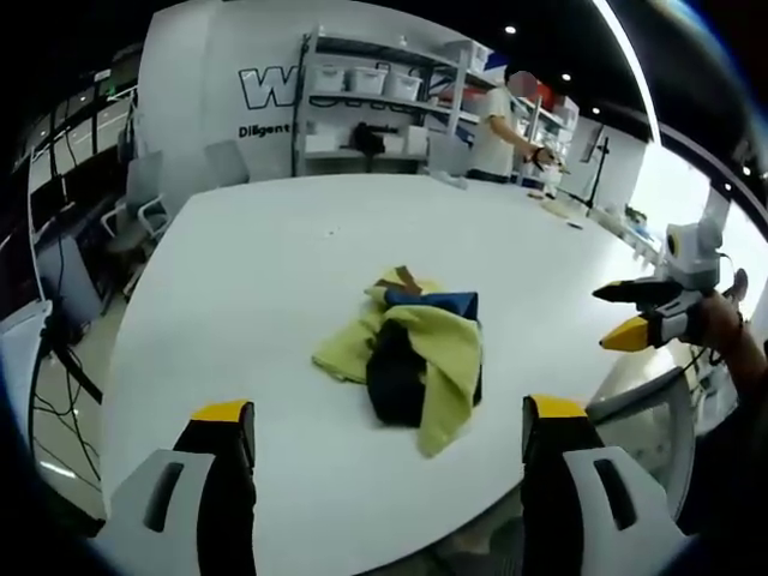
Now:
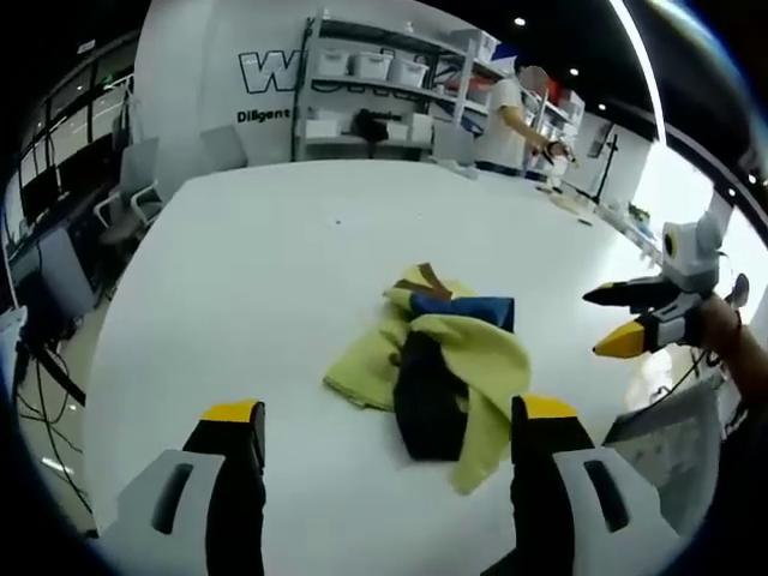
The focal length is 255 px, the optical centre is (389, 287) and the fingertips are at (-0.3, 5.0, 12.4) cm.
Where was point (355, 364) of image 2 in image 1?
[337, 347]
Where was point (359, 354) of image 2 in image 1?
[341, 339]
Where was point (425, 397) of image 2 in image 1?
[393, 373]
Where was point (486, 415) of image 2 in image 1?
[443, 387]
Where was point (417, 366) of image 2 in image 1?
[387, 348]
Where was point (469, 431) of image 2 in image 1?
[428, 400]
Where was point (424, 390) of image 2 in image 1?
[393, 367]
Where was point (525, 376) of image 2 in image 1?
[477, 355]
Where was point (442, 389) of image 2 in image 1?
[407, 366]
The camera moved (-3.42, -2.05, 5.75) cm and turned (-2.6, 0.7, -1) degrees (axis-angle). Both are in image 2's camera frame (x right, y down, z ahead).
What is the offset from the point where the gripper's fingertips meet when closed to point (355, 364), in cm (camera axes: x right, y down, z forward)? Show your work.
In image 1: (337, 347)
Lens distortion: small
Corrected for the turn = (337, 347) rotated by (2.6, -0.7, 1) degrees = (333, 334)
Parallax in y = 334 − 364 = -30 px
Pixels from centre = 334 − 287 = 47 px
Depth = (focal length × move down − pixels from centre × move ahead) ÷ parallax = (255 × (-2.05) − 47 × 5.75) ÷ (-30) = (-522.75 − 270.25) ÷ (-30) = -793 ÷ (-30) = 26.4 cm
Right of the camera ≈ -3.7 cm
Down from the camera ≈ 8.2 cm
Offset = (right, down, depth) − fingertips = (-3.7, 8.2, 26.4) − (-0.3, 5.0, 12.4) = (-3.4, 3.2, 14.0) cm
Between the fingers? no
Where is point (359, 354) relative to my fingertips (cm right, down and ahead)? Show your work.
In image 1: (341, 339)
Lens distortion: small
Corrected for the turn = (341, 339) rotated by (2.6, -0.7, 1) degrees = (337, 326)
Parallax in y = 326 − 354 = -28 px
Pixels from centre = 326 − 287 = 39 px
Depth = (focal length × move down − pixels from centre × move ahead) ÷ parallax = (255 × (-2.05) − 39 × 5.75) ÷ (-28) = (-522.75 − 224.25) ÷ (-28) = -747 ÷ (-28) = 26.7 cm
Right of the camera ≈ -3.3 cm
Down from the camera ≈ 7.2 cm
Offset = (right, down, depth) − fingertips = (-3.3, 7.2, 26.7) − (-0.3, 5.0, 12.4) = (-3.0, 2.2, 14.3) cm
Between the fingers? no
